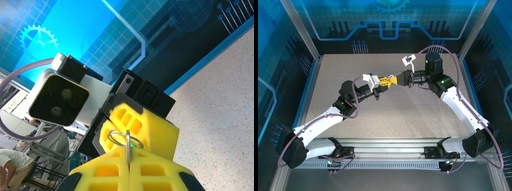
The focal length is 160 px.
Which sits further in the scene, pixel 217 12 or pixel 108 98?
pixel 217 12

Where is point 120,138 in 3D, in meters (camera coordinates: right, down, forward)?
(-0.006, 0.031, 0.119)

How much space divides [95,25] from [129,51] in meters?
0.176

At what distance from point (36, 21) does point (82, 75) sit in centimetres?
61.4

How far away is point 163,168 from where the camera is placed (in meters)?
0.069

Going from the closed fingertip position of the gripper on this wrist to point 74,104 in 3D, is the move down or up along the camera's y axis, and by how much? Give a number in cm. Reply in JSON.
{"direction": "up", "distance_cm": 2.8}

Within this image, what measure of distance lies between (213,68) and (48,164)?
3.927 m

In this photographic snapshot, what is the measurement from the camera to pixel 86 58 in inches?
27.24

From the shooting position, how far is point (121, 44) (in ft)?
2.198

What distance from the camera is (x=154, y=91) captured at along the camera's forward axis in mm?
169

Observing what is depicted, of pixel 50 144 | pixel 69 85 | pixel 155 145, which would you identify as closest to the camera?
pixel 155 145

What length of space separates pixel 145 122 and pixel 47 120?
87 millimetres

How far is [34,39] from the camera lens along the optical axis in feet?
2.091

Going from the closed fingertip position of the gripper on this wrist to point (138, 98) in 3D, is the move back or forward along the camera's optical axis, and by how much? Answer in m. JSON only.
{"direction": "forward", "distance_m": 0.073}

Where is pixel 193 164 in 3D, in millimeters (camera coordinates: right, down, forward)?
(193, 197, 455)

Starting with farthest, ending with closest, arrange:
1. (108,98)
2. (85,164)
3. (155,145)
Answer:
(108,98) → (155,145) → (85,164)

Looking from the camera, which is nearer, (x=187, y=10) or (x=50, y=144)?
(x=187, y=10)

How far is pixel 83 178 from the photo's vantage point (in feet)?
0.199

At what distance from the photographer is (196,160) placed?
451mm

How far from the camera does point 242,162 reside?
1.211 ft

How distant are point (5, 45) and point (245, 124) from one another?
904 mm

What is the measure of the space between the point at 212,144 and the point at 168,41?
1.484 feet

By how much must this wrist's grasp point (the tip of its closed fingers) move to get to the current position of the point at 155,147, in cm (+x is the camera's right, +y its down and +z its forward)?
(1.6, -0.3, 0.4)

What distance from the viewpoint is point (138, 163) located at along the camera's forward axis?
0.233 ft

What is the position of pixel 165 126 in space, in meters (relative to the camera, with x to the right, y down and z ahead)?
(0.027, 0.021, 0.108)

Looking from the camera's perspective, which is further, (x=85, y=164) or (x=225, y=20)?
(x=225, y=20)

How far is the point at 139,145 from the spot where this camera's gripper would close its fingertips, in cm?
1.0
